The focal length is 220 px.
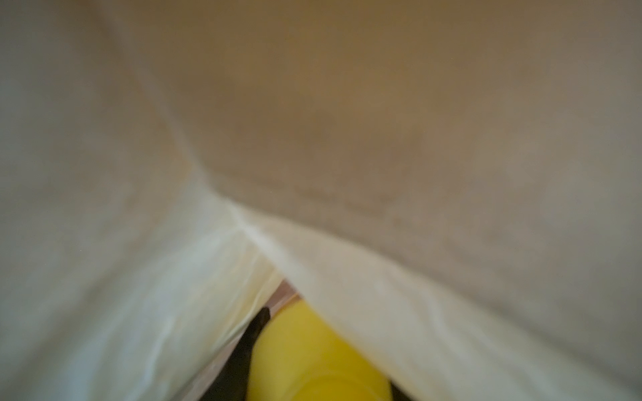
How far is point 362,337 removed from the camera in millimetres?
74

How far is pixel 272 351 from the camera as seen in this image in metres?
0.066

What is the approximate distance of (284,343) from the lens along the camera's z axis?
68mm

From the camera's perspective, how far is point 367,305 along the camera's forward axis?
139mm

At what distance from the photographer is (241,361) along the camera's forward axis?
6.5 centimetres

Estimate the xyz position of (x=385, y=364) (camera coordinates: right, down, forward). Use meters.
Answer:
(0.021, 0.046, 0.064)

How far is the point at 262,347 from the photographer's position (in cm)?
7.0

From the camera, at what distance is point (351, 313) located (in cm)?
12.1

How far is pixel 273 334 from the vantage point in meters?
0.070

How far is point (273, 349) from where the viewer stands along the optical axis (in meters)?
0.067

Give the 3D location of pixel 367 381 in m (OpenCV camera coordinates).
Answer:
(0.014, 0.046, 0.059)
